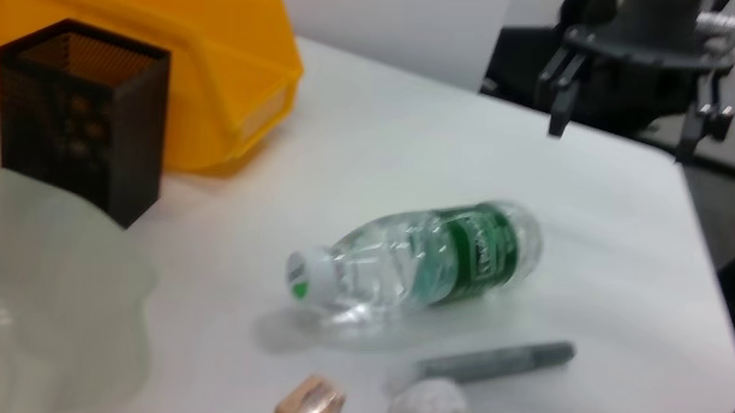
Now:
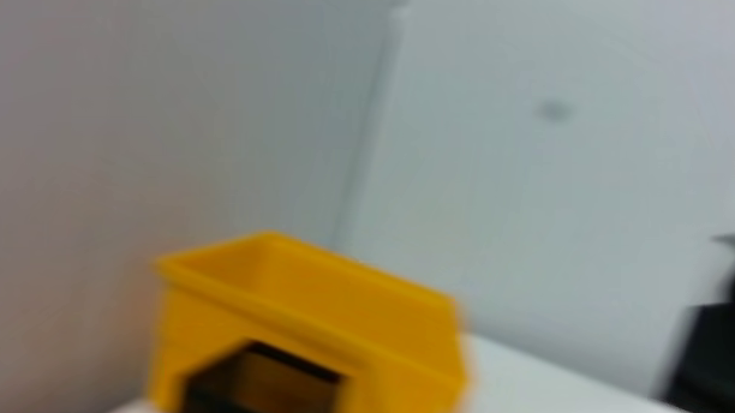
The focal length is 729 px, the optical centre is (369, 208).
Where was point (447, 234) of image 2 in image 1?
out of view
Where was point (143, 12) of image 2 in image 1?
out of view
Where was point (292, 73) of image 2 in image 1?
out of view
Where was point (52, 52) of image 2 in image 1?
out of view
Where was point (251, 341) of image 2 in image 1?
[65, 19]
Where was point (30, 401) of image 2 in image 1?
out of view
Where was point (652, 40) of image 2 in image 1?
out of view
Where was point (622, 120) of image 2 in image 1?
out of view
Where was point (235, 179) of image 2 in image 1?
out of view
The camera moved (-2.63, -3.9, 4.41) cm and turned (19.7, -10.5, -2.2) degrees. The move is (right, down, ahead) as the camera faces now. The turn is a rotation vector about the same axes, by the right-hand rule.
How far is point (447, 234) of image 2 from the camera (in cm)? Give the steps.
Match in image 1: out of view, so can't triangulate
Depth by eye ≈ 84.9 cm
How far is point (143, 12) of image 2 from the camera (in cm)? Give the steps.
Match in image 1: out of view, so can't triangulate
Depth by eye ≈ 49.1 cm
